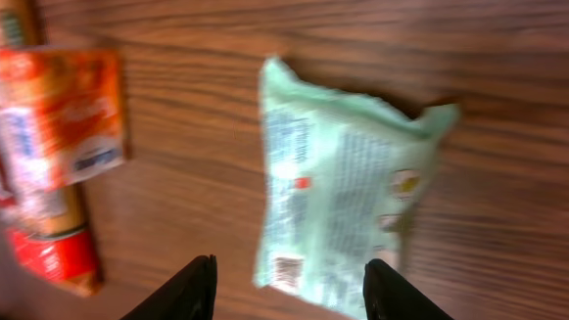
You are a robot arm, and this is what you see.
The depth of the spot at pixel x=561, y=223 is 12.0 centimeters.
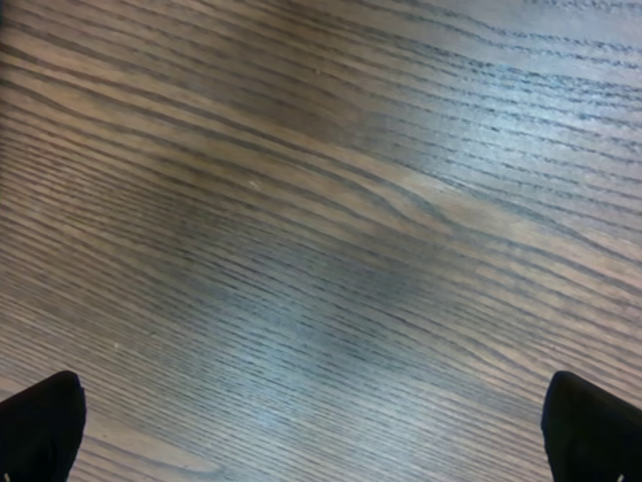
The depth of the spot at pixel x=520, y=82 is 14.6 centimeters.
